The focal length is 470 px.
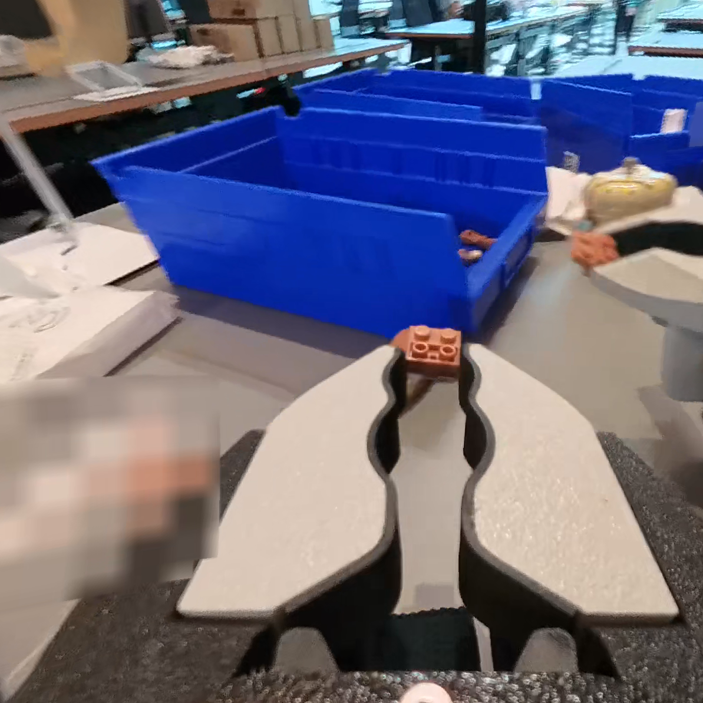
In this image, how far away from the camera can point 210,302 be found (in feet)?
1.383

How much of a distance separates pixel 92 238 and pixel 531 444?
0.555 meters

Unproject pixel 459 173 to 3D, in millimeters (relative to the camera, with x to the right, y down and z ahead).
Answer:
(106, -165, 447)

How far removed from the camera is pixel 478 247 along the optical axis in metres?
0.447

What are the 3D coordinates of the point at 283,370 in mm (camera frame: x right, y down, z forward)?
(-41, 14, 333)

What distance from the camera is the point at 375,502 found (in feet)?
0.252

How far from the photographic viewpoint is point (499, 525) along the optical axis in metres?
0.069

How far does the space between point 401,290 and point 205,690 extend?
270 mm

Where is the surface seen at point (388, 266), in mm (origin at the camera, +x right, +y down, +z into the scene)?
(26, -52, 302)

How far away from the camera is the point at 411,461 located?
252mm

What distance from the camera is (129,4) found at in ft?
8.673

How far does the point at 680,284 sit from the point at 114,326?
0.332m

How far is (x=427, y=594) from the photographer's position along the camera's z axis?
0.192 metres

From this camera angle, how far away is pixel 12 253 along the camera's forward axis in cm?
52.3

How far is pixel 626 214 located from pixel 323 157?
30.7 cm

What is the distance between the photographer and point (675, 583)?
57 millimetres
